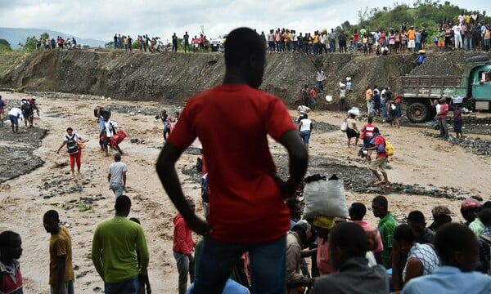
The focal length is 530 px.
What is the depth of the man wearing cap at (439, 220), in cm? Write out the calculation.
Opposite edges: (434, 206), (434, 231)
Actual size ≈ 25.7 cm
Size in the image = 231 - 206 = 25 px
Distance = focal length * actual size / size in the image = 530 * 25.7 / 25 = 544.8 cm
